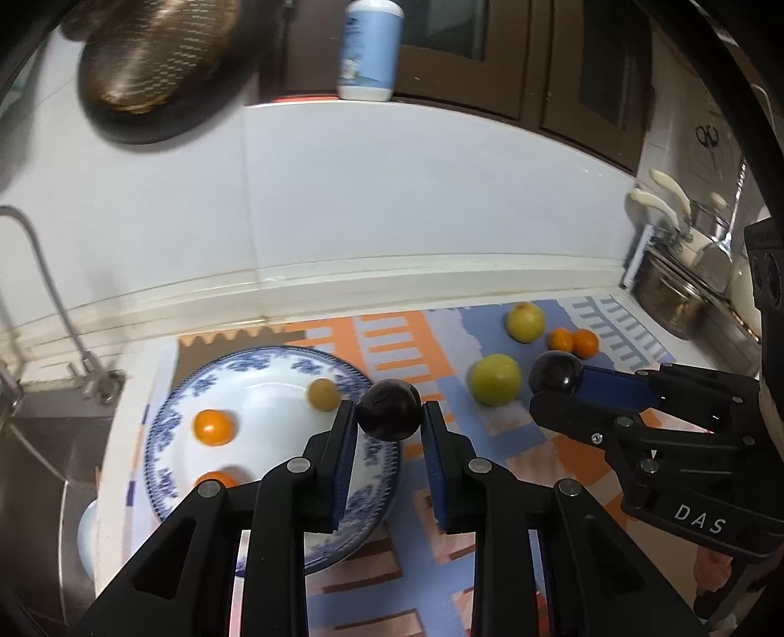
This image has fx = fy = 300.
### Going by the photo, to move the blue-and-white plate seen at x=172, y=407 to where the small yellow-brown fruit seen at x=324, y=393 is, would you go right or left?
right

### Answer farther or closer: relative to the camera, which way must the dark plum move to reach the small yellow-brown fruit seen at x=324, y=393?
farther

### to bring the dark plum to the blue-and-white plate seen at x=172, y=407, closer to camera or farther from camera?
farther

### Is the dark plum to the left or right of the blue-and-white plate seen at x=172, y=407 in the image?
right

